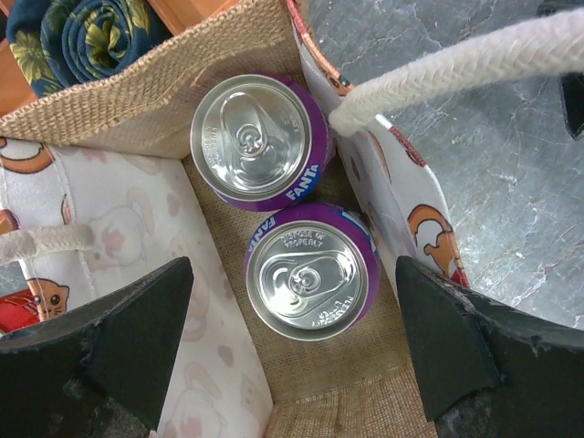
The width of the purple aluminium can @ (x=313, y=271) is 2.4 inches.
Looking through the camera, the purple aluminium can @ (x=313, y=271) is about 6.1 inches away.
From the look of it, the red aluminium can @ (x=19, y=312) is 7.7 inches from the camera.
